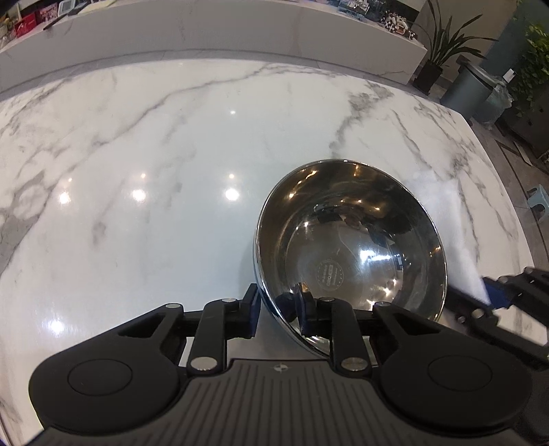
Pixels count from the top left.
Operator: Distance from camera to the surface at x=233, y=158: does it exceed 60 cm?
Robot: No.
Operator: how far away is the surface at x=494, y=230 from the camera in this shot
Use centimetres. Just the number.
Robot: 29.3
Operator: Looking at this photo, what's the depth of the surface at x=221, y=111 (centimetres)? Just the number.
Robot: 26.3
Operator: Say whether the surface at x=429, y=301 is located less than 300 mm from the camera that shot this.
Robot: Yes.
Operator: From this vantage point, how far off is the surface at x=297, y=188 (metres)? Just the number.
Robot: 0.159
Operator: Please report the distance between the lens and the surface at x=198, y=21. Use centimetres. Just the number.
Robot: 86.3
